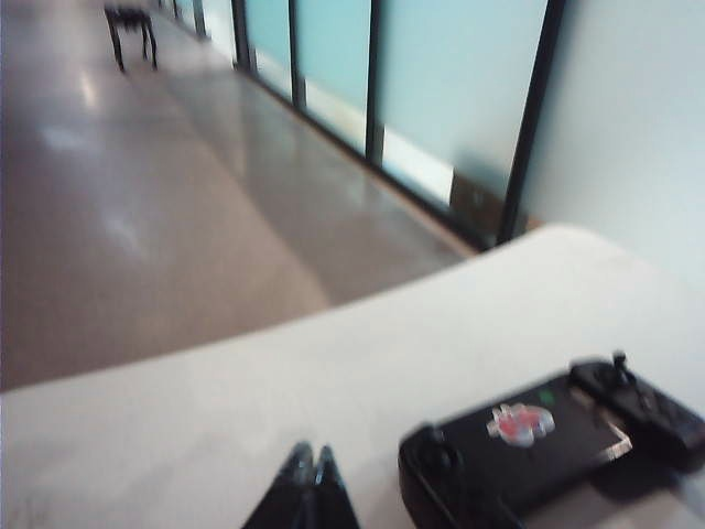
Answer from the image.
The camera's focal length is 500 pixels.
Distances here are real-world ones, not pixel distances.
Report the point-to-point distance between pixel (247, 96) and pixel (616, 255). roughly 3.32 m
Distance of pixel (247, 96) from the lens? Depth: 3.52 m.
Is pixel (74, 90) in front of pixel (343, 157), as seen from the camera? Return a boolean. false
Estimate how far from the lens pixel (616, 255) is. Maybe 0.63 m.
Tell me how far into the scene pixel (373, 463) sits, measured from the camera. It's roughly 0.36 m from the lens.
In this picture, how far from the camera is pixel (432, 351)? 0.46 m or so.
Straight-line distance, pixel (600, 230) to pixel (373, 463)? That's roughly 1.35 m.
